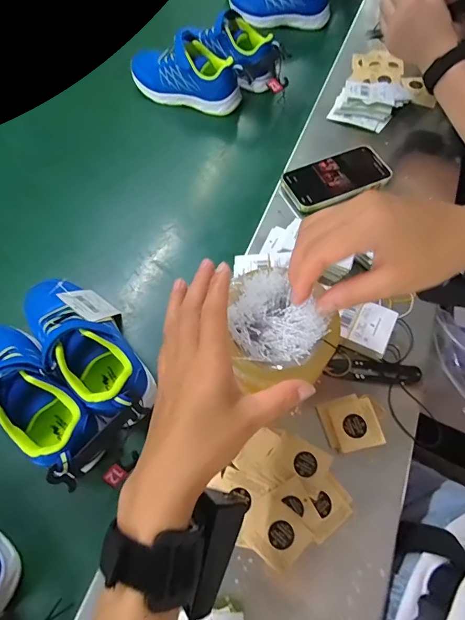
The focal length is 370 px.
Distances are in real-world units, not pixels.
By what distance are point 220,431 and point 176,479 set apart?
38 millimetres

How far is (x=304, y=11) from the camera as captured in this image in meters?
0.764

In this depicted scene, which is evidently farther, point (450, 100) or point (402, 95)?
point (402, 95)

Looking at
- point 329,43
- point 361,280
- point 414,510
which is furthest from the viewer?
point 329,43

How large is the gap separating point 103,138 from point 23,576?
0.636 meters

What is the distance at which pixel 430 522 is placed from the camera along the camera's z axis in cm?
36.7

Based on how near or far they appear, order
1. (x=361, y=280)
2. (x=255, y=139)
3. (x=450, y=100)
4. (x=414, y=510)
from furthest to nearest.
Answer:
(x=255, y=139) → (x=450, y=100) → (x=414, y=510) → (x=361, y=280)

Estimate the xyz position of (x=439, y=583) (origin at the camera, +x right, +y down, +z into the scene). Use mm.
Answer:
(173, 229, 310)

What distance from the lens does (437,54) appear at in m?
0.503

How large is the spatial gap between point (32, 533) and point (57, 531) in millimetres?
26

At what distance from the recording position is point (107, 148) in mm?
659

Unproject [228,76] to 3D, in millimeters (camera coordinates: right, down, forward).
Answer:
(-6, -383, 609)

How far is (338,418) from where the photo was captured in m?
0.373

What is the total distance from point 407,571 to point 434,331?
0.879ft

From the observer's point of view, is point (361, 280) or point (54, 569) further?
point (54, 569)

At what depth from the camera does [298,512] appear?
34.0 cm

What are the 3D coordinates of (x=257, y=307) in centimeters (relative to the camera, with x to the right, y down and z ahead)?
(2.0, -0.2, 29.5)

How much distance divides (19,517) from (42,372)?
155mm

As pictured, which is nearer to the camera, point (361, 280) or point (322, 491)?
point (361, 280)

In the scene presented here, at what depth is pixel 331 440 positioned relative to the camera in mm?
369

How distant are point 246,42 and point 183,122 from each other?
18.1 cm

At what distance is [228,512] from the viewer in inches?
9.57

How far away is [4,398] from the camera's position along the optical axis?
0.380m
